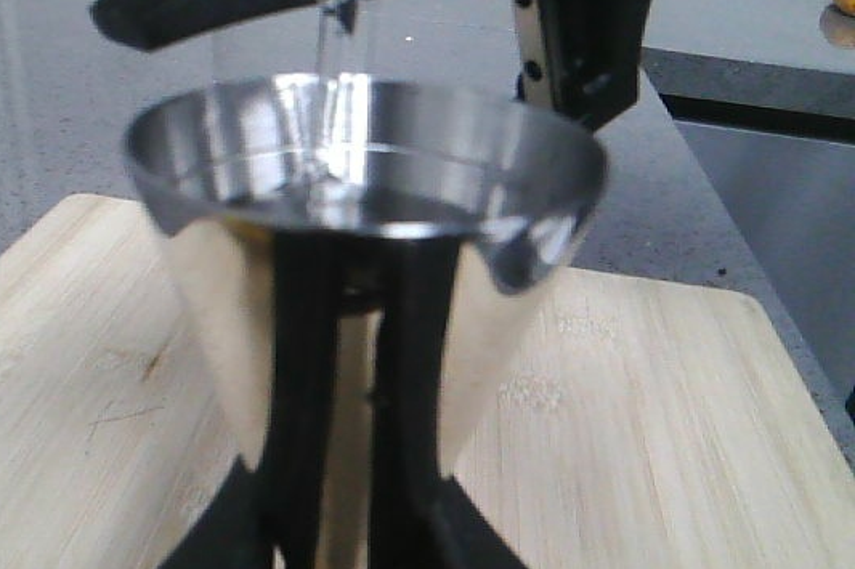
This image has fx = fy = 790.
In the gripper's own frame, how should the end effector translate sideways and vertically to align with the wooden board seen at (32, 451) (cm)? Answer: left by 7.9 cm and down by 4.0 cm
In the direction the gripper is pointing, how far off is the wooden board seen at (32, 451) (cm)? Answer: 8.2 cm
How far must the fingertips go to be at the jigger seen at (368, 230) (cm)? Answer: 6.8 cm
